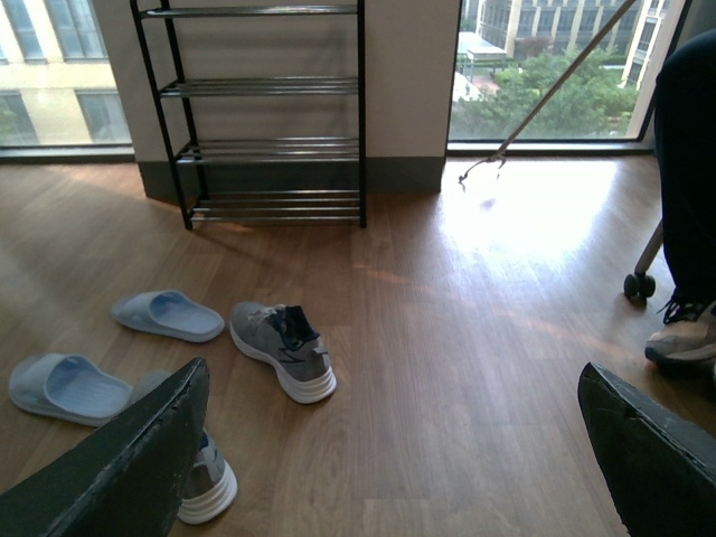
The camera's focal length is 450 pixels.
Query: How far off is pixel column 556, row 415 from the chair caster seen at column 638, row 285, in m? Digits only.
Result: 0.425
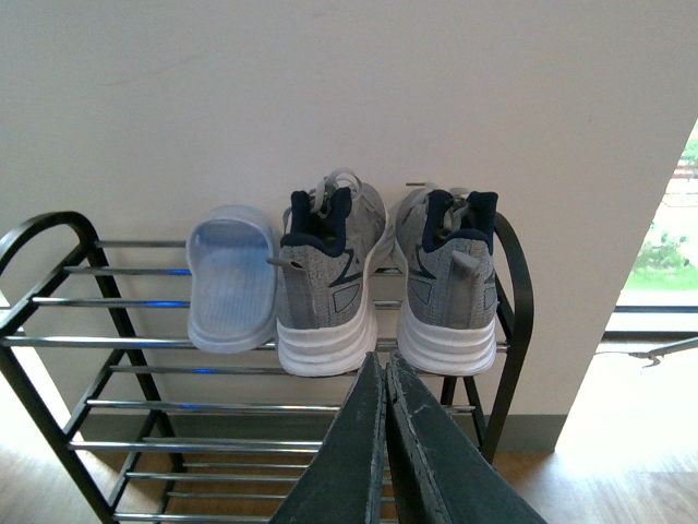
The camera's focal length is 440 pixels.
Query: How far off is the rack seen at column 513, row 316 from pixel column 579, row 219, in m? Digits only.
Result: 0.230
